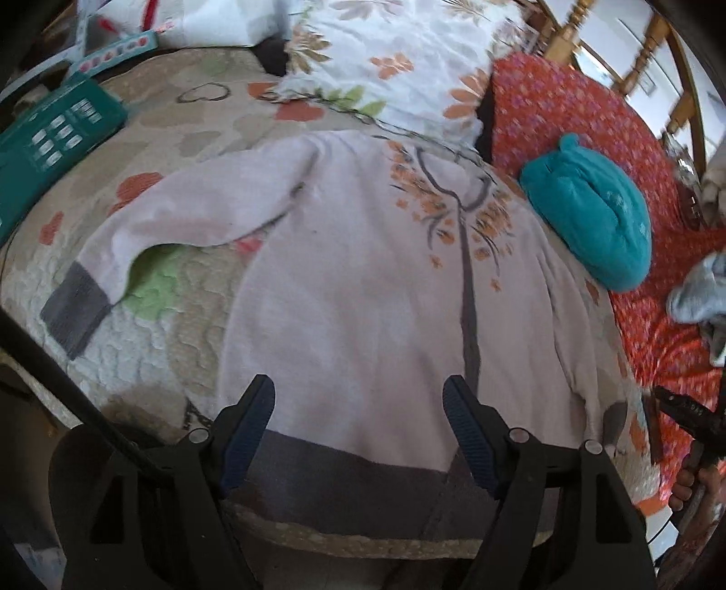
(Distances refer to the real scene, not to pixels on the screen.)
direct distance the spot at (429, 448)–the spot at (167, 410): 20.4 centimetres.
sensor-to-spot at (368, 440) distance: 18.8 centimetres.
distance camera to the spot at (429, 448): 19.6 centimetres.
range to the spot at (532, 171): 47.8 centimetres.
the spot at (206, 413) distance from lens: 16.7 centimetres.
the spot at (394, 177)–the spot at (429, 216) distance: 8.7 centimetres.
the spot at (429, 216) camera distance: 34.4 centimetres.
closer one (the spot at (167, 410), the spot at (394, 177)): The spot at (167, 410).
